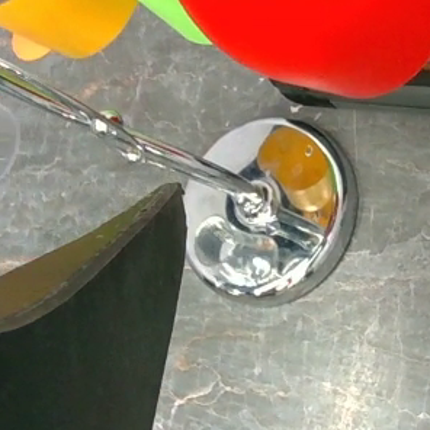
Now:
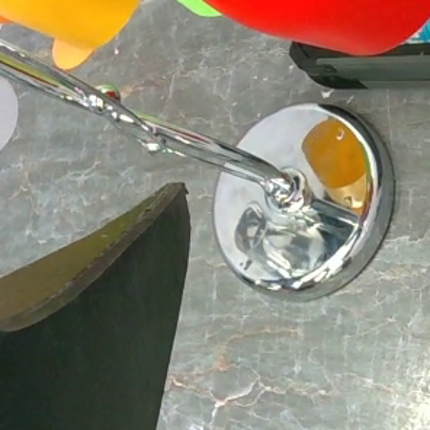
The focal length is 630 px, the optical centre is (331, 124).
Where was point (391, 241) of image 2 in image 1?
[352, 255]
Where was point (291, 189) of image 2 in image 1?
[260, 201]
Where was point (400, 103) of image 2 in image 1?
[366, 124]
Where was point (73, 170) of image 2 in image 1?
[32, 164]
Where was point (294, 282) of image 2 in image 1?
[255, 289]
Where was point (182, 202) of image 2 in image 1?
on the gripper
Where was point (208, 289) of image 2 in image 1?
hidden
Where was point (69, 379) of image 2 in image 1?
on the gripper
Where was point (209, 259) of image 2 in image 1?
hidden
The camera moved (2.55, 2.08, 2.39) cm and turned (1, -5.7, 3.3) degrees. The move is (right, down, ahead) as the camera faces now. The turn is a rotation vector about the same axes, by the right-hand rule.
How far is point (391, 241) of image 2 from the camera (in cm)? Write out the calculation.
Same point in image 1: (352, 255)
Lens distortion: small
Corrected for the turn = (352, 255) rotated by (-1, 5.7, -3.3) degrees = (423, 264)
Disparity in x = 423 - 391 = 32 px
Pixels from centre = 423 - 331 = 92 px
Depth = (focal length × move right - pixels from centre × move ahead) / disparity = (630 × 2.55 - 92 × 2.39) / 32 = (1606.5 - 219.88) / 32 = 1386.62 / 32 = 43.3 cm
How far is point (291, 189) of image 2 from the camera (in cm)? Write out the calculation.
Same point in image 1: (260, 201)
Lens distortion: small
Corrected for the turn = (260, 201) rotated by (-1, 5.7, -3.3) degrees = (328, 214)
Disparity in x = 328 - 291 = 37 px
Pixels from centre = 328 - 331 = -3 px
Depth = (focal length × move right - pixels from centre × move ahead) / disparity = (630 × 2.55 - (-3) × 2.39) / 37 = (1606.5 - (-7.17)) / 37 = 1613.67 / 37 = 43.6 cm
